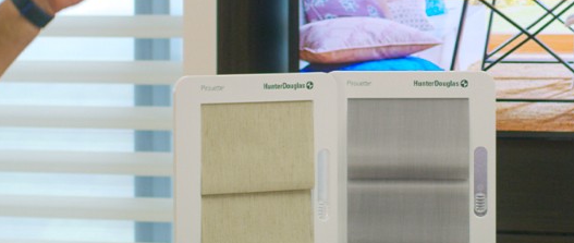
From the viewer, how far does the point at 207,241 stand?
2.41 metres

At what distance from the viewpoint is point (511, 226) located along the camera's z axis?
3911 millimetres

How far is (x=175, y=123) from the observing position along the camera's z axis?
241 cm

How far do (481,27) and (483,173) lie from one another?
1617mm

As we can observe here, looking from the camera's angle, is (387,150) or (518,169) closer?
(387,150)

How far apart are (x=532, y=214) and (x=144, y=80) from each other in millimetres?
1325

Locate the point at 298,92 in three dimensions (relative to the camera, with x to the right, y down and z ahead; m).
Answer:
(0.02, -0.06, 2.44)

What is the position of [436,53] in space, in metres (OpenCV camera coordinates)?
(0.50, -0.23, 4.04)

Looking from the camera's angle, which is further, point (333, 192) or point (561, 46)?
point (561, 46)

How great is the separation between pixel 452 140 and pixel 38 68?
198cm

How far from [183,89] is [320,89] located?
27 centimetres

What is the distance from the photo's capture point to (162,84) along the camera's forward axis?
398cm

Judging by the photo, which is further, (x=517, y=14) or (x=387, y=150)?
(x=517, y=14)

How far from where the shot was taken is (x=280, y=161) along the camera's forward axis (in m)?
2.43

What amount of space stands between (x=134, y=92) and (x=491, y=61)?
3.89 feet

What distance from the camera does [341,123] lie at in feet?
7.99

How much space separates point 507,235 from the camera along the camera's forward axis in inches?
154

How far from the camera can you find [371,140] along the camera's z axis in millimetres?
2439

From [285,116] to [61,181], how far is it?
6.06 feet

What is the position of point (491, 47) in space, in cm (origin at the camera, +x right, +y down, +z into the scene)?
(67, -24, 395)

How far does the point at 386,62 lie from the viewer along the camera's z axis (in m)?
4.04
